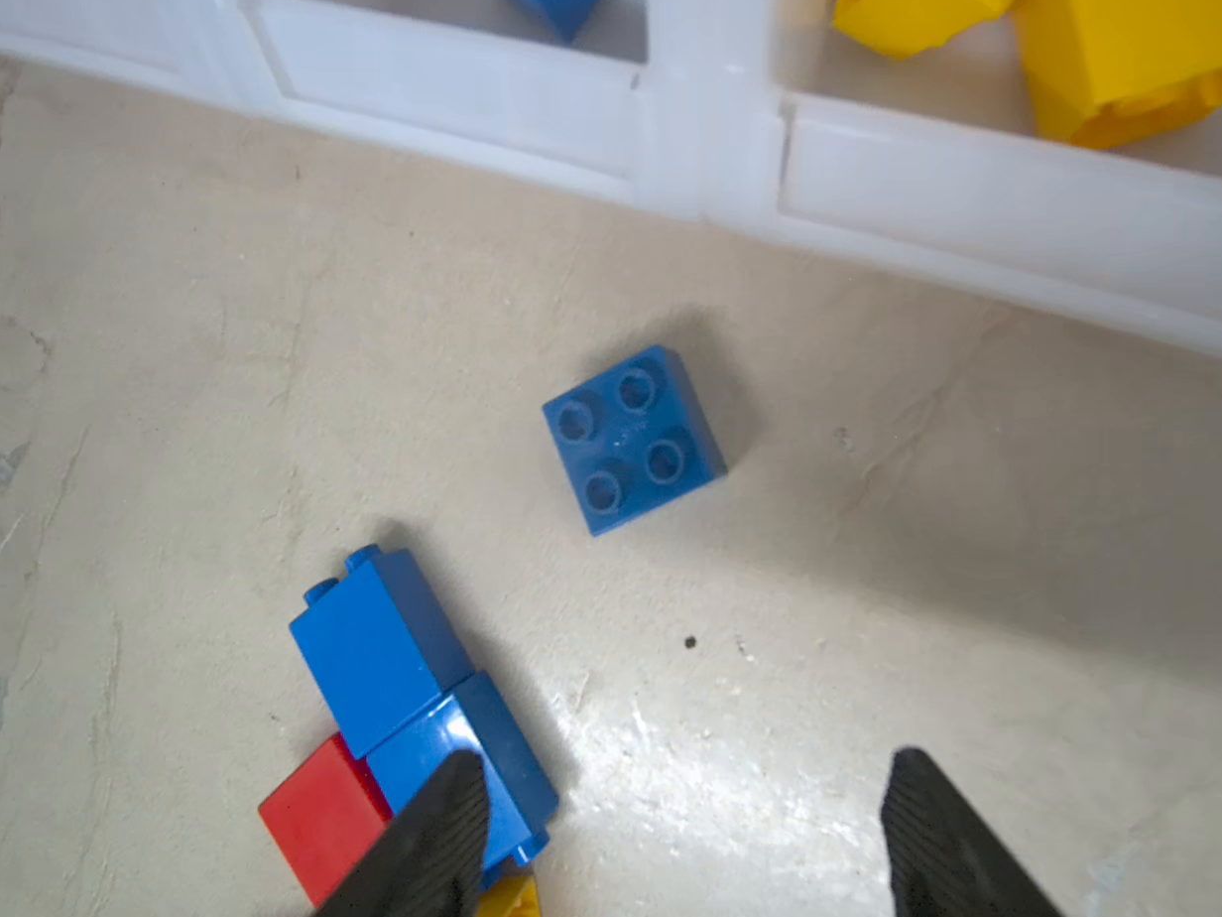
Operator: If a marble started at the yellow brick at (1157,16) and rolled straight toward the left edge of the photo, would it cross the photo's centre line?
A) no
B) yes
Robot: B
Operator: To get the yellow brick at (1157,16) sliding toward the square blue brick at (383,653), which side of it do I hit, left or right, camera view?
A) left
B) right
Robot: B
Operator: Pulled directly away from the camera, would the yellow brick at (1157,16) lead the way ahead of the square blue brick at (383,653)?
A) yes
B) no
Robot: B
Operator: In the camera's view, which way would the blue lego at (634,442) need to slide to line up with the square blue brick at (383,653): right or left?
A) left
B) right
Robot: A
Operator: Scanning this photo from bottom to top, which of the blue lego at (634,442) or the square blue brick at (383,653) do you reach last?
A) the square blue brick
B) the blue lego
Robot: B
